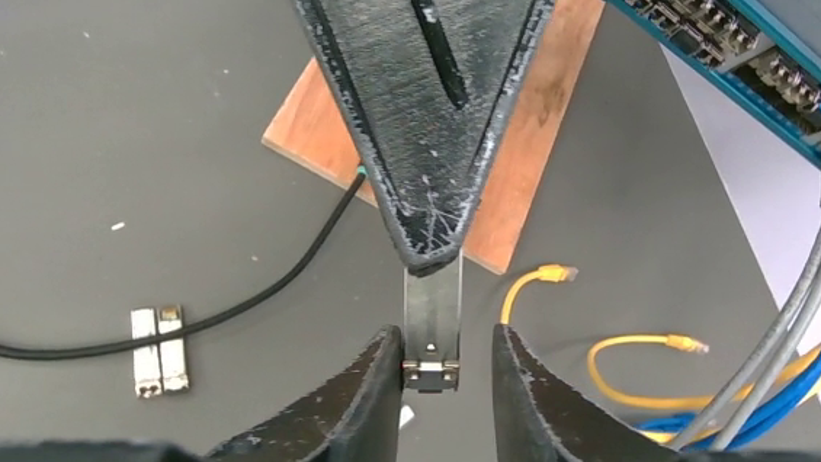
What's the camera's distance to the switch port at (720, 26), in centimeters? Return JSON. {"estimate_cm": 23.1}
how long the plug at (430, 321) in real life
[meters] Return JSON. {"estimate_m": 0.029}
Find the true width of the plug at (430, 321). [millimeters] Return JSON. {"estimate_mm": 13}
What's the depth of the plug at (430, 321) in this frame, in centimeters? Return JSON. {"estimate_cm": 13.5}
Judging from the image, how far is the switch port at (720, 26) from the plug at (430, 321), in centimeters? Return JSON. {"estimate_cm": 18.5}
